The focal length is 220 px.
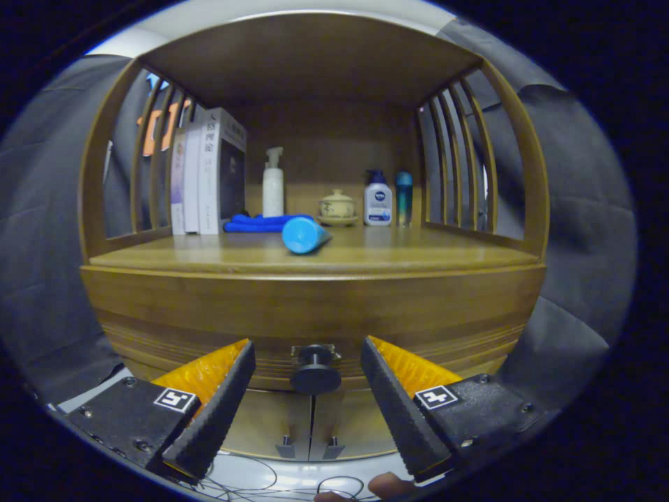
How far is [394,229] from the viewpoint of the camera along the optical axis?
431mm

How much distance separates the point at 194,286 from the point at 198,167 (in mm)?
279

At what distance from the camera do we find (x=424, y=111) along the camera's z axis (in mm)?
416

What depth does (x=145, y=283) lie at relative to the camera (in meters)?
0.141

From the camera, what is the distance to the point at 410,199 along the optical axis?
49.5 cm

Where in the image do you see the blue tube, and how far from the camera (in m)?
(305,235), 0.187 m

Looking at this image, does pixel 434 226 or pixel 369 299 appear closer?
pixel 369 299

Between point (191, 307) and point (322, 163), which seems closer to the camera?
point (191, 307)

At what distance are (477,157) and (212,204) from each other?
462 millimetres

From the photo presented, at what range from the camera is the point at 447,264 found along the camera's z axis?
6.55 inches

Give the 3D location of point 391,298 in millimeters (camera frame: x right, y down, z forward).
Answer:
(43, 40, 160)

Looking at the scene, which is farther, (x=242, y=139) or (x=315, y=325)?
(x=242, y=139)

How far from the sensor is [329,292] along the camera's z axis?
15.5 cm

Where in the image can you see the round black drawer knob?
(316, 371)

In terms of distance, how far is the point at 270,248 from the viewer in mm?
215

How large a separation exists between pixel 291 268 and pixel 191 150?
0.335m

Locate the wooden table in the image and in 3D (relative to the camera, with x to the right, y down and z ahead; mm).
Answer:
(412, 254), at (72, 4, 197)

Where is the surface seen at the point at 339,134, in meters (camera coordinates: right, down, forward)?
(0.021, -0.313, 0.462)

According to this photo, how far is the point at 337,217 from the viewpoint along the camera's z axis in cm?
43.6

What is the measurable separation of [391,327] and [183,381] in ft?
0.493
